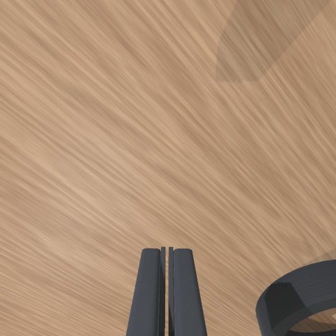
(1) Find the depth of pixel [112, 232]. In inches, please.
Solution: about 6.5 in
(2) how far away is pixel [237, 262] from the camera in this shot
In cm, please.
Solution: about 18.1 cm
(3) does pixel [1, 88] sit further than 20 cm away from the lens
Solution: no
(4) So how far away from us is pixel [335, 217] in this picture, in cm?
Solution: about 16.1 cm
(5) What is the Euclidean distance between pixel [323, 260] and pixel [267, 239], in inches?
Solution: about 1.7 in
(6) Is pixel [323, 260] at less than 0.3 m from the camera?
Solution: yes
